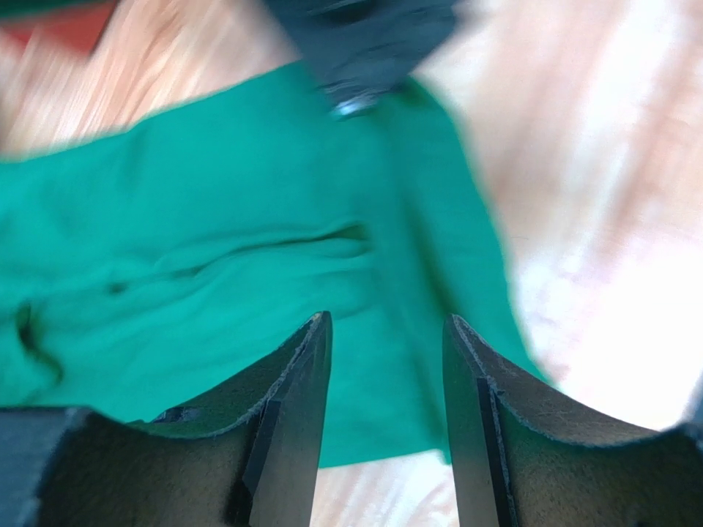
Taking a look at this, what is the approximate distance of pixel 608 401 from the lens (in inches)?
8.56

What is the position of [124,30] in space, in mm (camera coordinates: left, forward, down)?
(151, 330, -156)

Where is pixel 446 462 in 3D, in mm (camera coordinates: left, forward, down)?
(-48, 234, 100)

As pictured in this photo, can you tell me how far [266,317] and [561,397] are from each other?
0.203 meters

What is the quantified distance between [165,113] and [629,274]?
284mm

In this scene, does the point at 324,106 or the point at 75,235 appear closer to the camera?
the point at 324,106

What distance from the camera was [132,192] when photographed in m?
0.302

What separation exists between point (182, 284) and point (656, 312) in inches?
9.90

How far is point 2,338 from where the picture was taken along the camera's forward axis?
0.302 m

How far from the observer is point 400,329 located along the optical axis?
248mm

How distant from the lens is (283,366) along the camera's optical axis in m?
0.101

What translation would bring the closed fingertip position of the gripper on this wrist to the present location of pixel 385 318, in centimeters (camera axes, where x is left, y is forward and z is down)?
(-0.7, 10.3, 0.9)

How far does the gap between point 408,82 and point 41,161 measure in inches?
9.17

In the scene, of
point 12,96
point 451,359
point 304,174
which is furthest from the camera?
point 12,96

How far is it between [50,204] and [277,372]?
0.275 metres

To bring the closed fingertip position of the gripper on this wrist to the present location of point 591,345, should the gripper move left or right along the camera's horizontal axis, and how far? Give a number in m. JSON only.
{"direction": "right", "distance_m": 0.106}

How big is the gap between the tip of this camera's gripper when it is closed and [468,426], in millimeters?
58

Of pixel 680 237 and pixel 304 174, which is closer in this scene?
pixel 680 237

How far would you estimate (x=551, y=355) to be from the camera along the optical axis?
228 mm

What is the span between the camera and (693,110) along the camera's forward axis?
0.225 metres

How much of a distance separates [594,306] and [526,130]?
3.87 inches

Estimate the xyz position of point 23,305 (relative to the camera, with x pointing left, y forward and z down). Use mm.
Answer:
(199, 303, 26)

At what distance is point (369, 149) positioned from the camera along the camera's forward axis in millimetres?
268

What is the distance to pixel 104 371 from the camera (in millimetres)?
285

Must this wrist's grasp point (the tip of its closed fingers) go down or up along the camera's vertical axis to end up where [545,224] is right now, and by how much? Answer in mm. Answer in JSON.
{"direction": "up", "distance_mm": 41}

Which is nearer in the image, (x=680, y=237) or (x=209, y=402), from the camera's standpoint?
(x=209, y=402)

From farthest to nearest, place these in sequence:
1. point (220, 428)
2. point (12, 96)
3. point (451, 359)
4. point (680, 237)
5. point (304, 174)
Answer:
point (12, 96) → point (304, 174) → point (680, 237) → point (451, 359) → point (220, 428)
